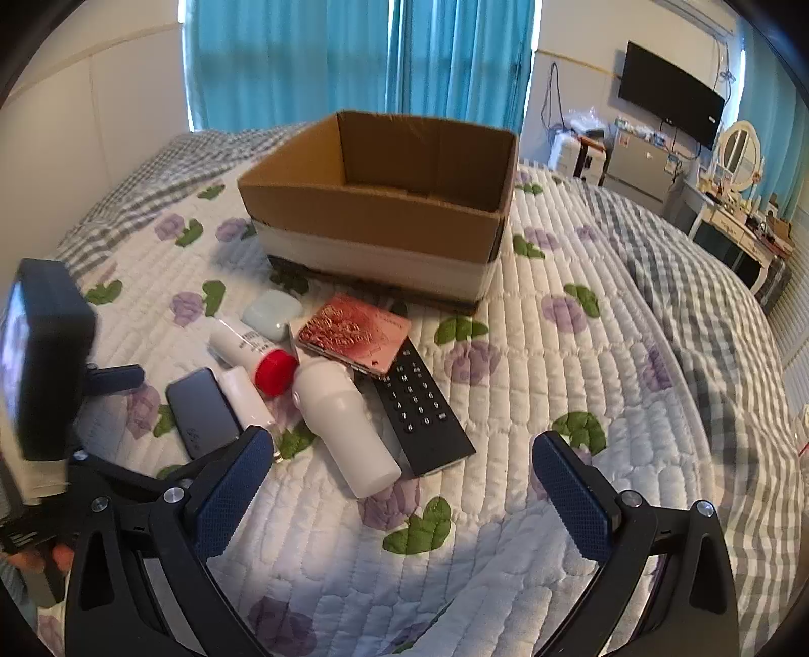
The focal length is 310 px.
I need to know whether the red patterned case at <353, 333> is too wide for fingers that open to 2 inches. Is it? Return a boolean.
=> true
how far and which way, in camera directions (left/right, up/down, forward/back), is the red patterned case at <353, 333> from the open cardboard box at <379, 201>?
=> left: 0.8 inches, down: 3.3 inches, forward: 1.5 inches
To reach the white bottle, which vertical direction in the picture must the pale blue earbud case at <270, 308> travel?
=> down
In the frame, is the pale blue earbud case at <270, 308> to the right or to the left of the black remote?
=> left
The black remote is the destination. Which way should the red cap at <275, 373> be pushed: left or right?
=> right
